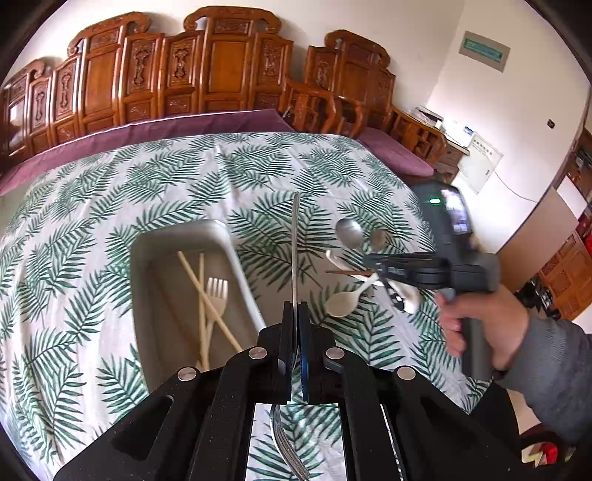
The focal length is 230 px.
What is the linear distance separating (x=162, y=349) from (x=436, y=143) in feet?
5.04

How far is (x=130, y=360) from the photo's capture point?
0.588 feet

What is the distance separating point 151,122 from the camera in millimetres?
800

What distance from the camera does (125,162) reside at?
0.39 metres

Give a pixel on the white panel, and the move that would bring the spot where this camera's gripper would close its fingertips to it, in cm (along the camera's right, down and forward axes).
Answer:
(481, 163), offset (142.7, -71.6, 108.1)

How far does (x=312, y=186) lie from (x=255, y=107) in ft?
3.04

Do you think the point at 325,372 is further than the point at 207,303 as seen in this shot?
No

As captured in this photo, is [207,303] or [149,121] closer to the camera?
[207,303]

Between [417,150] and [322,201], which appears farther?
[417,150]

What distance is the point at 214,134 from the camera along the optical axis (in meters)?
0.54

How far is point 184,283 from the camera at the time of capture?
0.26 meters

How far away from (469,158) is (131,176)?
6.707 ft

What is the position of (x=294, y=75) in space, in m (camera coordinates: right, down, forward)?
(-0.008, -1.028, 1.032)

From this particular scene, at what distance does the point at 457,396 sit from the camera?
0.727 feet

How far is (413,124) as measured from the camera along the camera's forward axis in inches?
46.24

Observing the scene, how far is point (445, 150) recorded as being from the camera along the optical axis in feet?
3.39

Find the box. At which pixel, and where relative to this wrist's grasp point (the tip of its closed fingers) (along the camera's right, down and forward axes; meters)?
(461, 132), offset (1.309, -0.979, 1.129)

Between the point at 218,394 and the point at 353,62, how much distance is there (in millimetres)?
1630

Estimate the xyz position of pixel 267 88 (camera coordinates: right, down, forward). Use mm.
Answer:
(-153, -889, 1004)

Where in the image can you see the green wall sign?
(485, 49)
